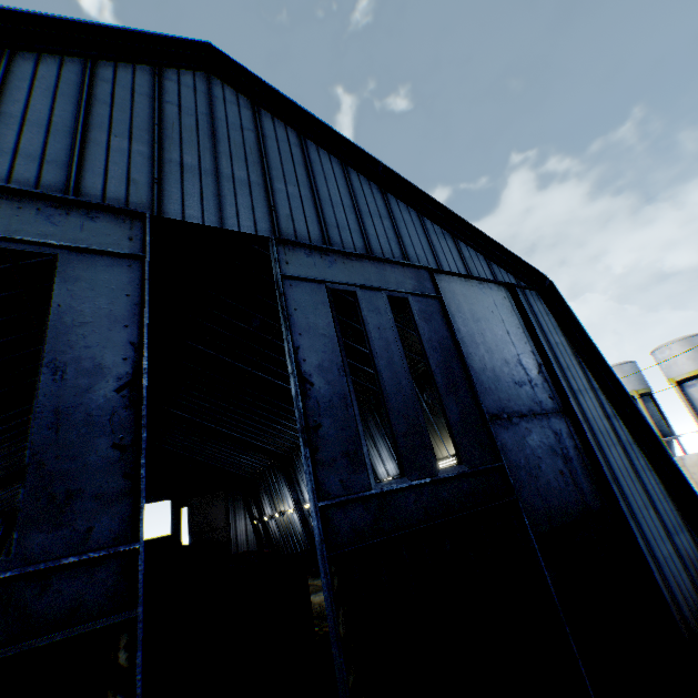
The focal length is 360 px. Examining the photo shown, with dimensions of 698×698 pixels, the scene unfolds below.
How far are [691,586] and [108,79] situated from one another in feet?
62.0

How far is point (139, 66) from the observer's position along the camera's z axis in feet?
27.8

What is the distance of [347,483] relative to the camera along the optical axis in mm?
5991

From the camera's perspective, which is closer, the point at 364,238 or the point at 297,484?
the point at 364,238

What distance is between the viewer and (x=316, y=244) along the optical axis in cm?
821

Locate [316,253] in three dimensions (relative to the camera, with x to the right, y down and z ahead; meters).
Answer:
(-0.73, -2.20, 8.17)

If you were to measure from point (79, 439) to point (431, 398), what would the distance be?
16242 mm

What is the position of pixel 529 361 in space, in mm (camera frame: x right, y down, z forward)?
(5428, 365, 10593)

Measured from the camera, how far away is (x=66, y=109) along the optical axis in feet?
22.8

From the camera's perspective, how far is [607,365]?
12065 millimetres

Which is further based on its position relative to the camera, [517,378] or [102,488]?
[517,378]

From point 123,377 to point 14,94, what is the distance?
6044mm

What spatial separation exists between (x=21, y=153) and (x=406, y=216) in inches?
353

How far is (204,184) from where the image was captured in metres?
7.74

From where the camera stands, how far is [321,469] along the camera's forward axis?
19.3ft

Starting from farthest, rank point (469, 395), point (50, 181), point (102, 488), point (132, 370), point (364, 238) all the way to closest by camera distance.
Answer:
point (364, 238) > point (469, 395) > point (50, 181) > point (132, 370) > point (102, 488)

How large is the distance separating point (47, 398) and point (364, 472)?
186 inches

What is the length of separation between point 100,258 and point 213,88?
6600 millimetres

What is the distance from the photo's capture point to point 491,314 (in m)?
10.8

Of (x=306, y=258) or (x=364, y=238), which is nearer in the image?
(x=306, y=258)

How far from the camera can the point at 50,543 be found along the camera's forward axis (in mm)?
4025

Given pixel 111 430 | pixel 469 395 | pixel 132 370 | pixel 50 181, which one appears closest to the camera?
pixel 111 430

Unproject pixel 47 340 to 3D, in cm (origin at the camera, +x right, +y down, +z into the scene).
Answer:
(-414, -12, 490)
